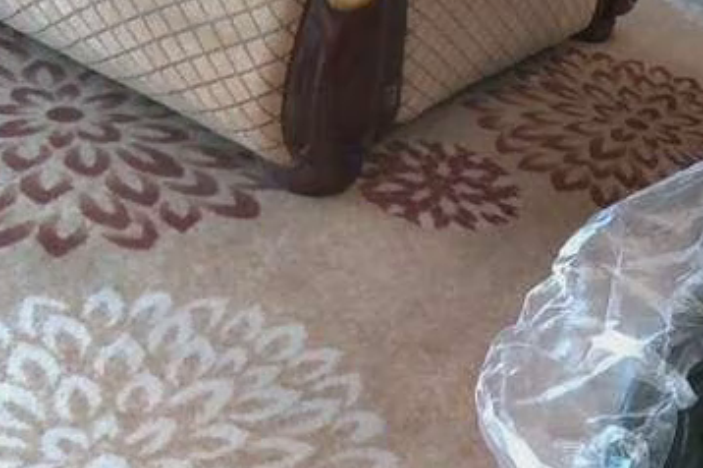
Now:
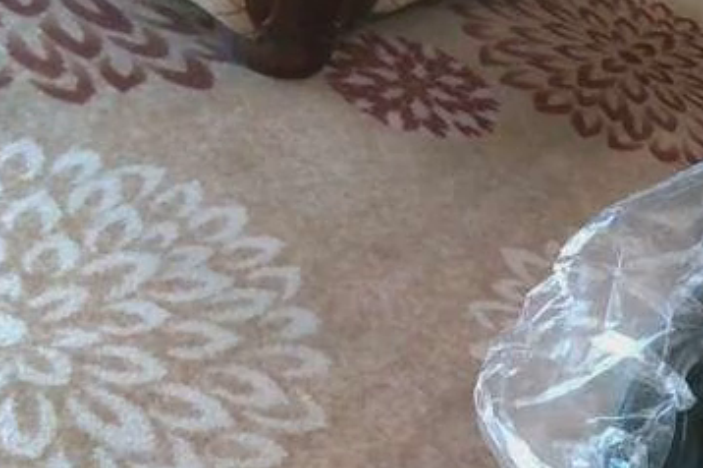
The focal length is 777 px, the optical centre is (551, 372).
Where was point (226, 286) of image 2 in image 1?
[296, 399]
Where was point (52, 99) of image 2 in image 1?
[122, 248]
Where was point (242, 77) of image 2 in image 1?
[284, 201]
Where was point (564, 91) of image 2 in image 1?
[579, 167]
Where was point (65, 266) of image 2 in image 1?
[153, 401]
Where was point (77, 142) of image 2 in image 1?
[149, 285]
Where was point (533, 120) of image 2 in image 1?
[554, 200]
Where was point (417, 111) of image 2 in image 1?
[445, 208]
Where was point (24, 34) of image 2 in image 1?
[92, 193]
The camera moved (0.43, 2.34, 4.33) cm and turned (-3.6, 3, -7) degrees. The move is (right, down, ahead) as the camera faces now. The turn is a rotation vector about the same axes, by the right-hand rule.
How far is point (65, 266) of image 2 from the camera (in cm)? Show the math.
Same point in image 1: (153, 401)
Lens distortion: small
Without the rotation = (153, 401) rotated by (3.6, -3, 7) degrees = (102, 300)
Shift in x = 102 - 65 = 37 px
Pixels from centre = 102 - 551 = -449 px
Depth = (focal length * move right - pixels from centre * move ahead) / shift = (777 * 0.43 - (-449) * 4.33) / 37 = (334.11 - (-1944.17)) / 37 = 2278.28 / 37 = 61.6 cm
